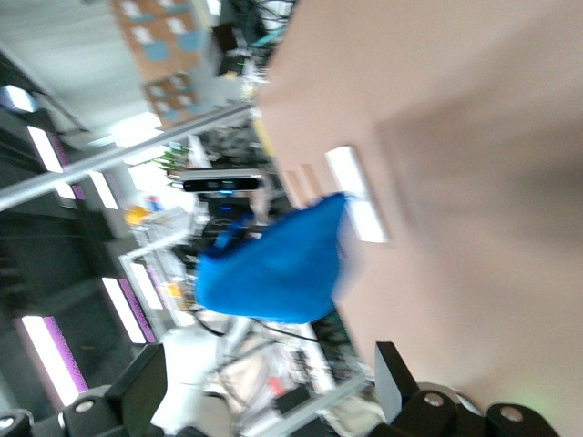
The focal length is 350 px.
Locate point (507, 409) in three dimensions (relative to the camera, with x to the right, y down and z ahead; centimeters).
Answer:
(5.9, 5.2, 9.6)

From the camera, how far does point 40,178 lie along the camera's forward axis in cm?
114.7

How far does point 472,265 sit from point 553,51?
32.7cm

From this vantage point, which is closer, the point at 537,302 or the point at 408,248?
the point at 537,302

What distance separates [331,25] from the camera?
65.2 cm

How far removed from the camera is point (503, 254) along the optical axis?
1.605 feet

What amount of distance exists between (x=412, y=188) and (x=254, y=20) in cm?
65.7

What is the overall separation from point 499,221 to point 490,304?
159mm

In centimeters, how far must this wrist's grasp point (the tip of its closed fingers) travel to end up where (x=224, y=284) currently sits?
25.3

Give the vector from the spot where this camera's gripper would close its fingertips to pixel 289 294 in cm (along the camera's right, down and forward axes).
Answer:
(0.5, 3.3, 27.3)

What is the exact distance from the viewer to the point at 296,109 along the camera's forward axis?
0.971 m

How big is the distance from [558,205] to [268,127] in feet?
3.378

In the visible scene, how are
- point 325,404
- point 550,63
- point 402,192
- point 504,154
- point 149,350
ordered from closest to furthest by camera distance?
1. point 149,350
2. point 550,63
3. point 504,154
4. point 402,192
5. point 325,404

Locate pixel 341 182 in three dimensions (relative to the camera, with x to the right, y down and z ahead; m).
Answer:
(0.117, -0.093, 0.875)

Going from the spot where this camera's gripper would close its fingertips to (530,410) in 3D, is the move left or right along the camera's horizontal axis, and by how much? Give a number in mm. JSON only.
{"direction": "right", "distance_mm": 76}

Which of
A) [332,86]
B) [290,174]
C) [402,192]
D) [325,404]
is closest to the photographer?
[402,192]

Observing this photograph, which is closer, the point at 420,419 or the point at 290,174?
the point at 420,419

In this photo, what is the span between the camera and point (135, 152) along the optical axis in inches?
49.86

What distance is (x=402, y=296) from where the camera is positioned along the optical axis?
834 millimetres

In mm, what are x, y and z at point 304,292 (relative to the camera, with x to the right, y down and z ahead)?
(14, 91, 444)

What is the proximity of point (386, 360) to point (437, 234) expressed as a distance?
1.731 feet

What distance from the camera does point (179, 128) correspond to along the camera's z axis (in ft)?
4.203

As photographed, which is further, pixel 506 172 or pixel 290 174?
pixel 290 174

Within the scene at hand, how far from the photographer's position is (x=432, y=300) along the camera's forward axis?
28.17 inches

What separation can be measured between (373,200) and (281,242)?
1.316ft

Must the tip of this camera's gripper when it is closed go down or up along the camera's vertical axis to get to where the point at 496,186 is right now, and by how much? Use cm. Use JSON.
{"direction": "up", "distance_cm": 10.4}

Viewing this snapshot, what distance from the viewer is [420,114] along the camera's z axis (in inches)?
20.94
